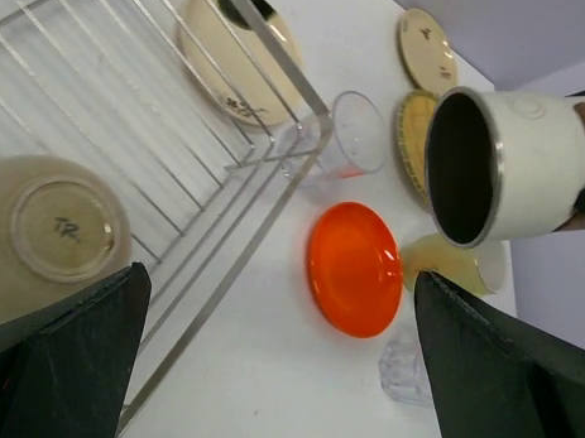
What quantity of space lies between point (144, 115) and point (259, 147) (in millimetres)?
126

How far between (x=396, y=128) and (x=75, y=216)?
1.628ft

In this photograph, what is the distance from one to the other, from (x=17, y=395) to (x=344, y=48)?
0.621 metres

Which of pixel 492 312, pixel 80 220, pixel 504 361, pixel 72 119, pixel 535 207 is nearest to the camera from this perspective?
pixel 504 361

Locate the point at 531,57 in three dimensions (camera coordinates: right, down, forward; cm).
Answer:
(42.9, -29.0, 87.6)

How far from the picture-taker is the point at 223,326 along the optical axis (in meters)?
0.434

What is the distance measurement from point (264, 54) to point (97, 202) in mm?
303

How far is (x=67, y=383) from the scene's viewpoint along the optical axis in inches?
3.92

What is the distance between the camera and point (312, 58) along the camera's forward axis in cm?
59.0

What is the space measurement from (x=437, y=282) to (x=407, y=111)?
1.943 feet

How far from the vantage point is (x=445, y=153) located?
0.878ft

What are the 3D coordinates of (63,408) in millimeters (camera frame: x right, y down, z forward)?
(-45, 38, 98)

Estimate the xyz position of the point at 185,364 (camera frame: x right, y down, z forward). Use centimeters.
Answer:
(-8.7, 11.8, 40.3)

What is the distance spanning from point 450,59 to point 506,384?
0.819 metres

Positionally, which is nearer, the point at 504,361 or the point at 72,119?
the point at 504,361

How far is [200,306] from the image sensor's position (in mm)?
423

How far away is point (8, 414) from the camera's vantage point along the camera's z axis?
8.0cm

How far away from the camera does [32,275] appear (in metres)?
0.257

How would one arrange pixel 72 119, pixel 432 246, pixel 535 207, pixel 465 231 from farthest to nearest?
1. pixel 432 246
2. pixel 72 119
3. pixel 465 231
4. pixel 535 207

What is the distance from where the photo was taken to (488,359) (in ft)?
0.303

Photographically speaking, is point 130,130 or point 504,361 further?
point 130,130

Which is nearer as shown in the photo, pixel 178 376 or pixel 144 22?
pixel 178 376

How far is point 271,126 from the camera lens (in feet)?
1.705
